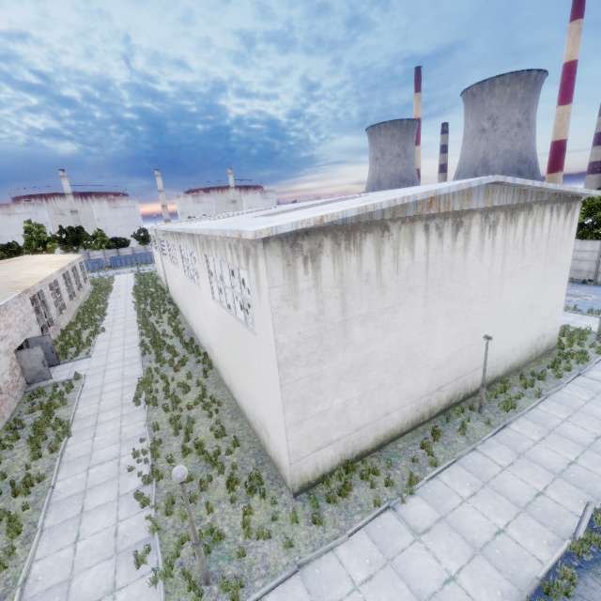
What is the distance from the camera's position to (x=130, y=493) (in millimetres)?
9930

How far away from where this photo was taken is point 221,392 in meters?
15.3

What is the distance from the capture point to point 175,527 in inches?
343

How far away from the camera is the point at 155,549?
8141 mm

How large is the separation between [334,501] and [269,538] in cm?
208

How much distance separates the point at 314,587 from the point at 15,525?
8.97m

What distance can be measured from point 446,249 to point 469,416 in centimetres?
687

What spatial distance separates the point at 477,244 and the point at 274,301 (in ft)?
27.2

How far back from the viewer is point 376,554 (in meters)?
7.58

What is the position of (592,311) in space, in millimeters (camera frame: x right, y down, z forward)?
(19679, 729, 20281)

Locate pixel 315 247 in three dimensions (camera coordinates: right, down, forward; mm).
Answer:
(376, -1369, 7754)

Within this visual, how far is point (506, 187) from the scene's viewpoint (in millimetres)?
11219

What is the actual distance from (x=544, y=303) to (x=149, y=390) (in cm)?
2030

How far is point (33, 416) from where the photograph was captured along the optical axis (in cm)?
1462

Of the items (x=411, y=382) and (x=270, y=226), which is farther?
(x=411, y=382)

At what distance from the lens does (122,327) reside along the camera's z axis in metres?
26.5

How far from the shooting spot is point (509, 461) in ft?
32.3

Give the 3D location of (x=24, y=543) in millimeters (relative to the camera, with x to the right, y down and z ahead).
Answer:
(-7911, 6967, 8625)

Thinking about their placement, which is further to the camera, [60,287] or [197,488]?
[60,287]

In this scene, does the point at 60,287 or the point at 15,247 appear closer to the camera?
the point at 60,287

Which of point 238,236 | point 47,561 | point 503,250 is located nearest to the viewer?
point 238,236

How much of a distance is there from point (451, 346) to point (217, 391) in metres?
11.1

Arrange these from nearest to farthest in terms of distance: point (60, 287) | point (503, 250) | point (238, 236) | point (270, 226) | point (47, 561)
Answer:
1. point (270, 226)
2. point (238, 236)
3. point (47, 561)
4. point (503, 250)
5. point (60, 287)
